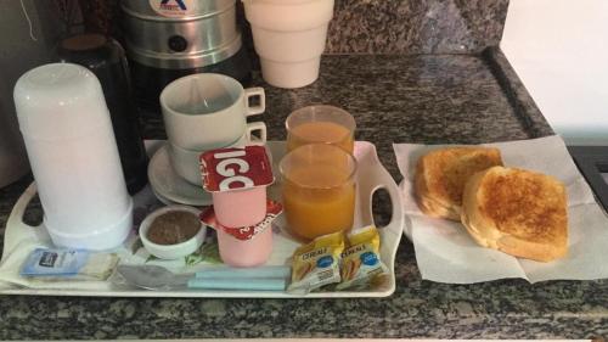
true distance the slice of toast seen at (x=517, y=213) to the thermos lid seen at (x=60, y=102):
48.4cm
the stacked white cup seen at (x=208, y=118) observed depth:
92.0cm
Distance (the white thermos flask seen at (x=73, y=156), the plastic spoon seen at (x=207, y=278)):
17.8cm
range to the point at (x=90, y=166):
87.5cm
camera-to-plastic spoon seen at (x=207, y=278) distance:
89.2cm
